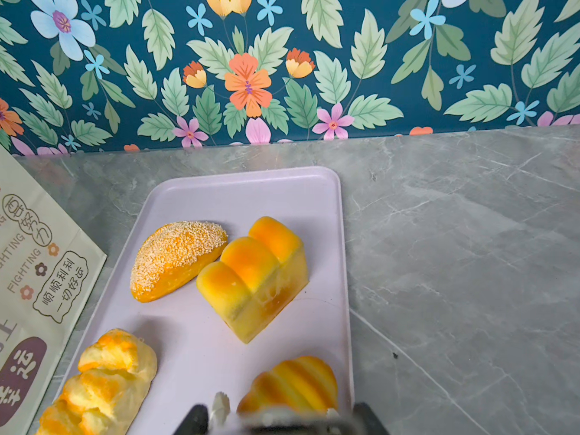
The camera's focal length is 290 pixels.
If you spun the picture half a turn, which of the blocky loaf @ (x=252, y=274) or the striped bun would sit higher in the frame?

the striped bun

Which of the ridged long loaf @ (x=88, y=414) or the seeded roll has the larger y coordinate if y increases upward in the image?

the seeded roll

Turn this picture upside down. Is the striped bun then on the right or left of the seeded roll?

left

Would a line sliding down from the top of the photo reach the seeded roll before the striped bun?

yes

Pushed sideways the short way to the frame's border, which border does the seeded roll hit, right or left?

left

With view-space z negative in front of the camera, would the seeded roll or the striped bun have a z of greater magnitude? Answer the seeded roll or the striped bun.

the seeded roll

